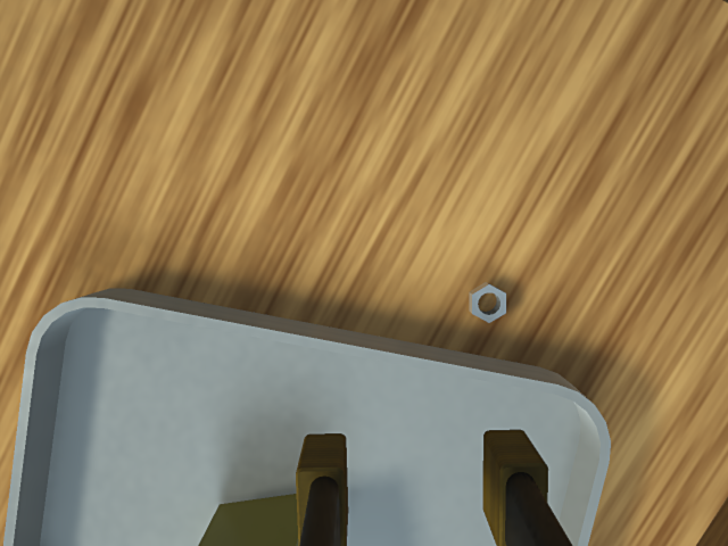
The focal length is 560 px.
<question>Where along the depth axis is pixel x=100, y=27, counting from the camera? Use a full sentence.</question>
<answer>The distance from the camera to pixel x=100, y=27 is 25.8 cm.</answer>
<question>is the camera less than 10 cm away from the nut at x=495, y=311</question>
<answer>no</answer>
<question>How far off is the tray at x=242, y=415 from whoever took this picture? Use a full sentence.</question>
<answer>From the viewpoint of this photo, the tray at x=242, y=415 is 27.7 cm away.</answer>
